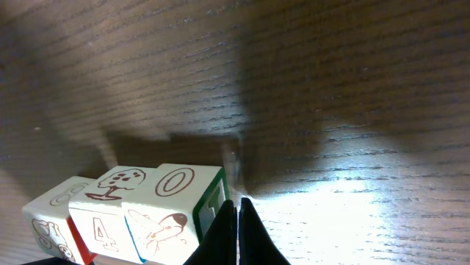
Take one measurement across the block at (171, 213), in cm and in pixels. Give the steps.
Actual size ≈ 4.5 cm
Endpoints: (136, 246), (221, 167)
Size in pixels = sqrt((221 - 136)^2 + (246 - 167)^2) = 116 px
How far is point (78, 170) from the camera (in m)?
0.14
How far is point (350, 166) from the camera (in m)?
0.09
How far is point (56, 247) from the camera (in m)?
0.11
